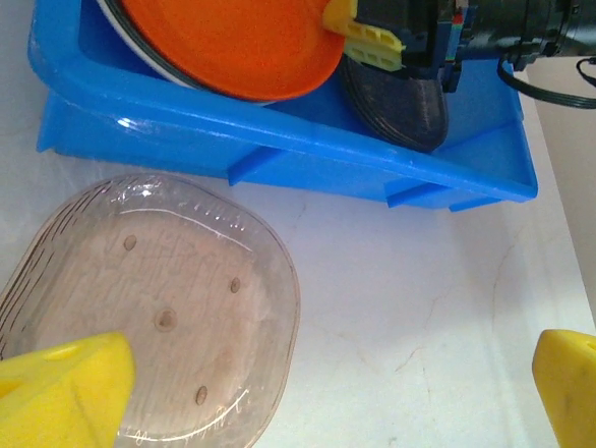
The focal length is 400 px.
Input: What vertical direction in the picture is the blue plastic bin at <112, 111> from the translucent plate at <150, 259>, up or down?
Output: up
Input: To end up at the translucent plate at <150, 259>, does the blue plastic bin at <112, 111> have to move farther from the camera or closer to it?
Output: farther
Input: State whether the blue plastic bin at <112, 111> appears to the left or right of the gripper in the photo.
Output: left
Input: Is the translucent plate at <150, 259> positioned to the left of the end effector? (Y/N)
Output: Y.
